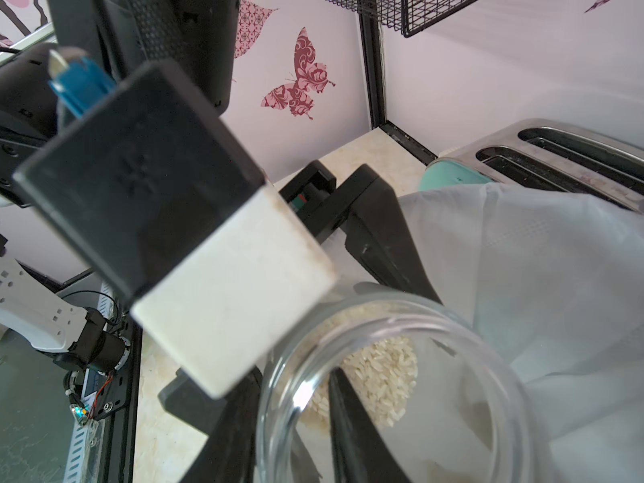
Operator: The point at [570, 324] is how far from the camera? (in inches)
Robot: Roughly 8.1 inches.
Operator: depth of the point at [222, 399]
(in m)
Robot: Roughly 0.110 metres.
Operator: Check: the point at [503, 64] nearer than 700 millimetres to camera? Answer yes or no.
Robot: Yes.
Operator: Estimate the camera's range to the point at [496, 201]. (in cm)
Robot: Roughly 19.8 centimetres.
